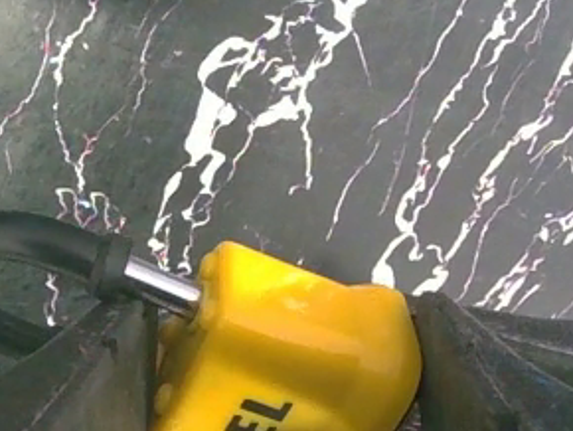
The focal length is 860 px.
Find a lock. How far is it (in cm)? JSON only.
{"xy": [291, 360], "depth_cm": 12.6}
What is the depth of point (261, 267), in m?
0.13
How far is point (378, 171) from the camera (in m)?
0.38
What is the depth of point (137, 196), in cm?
30.9
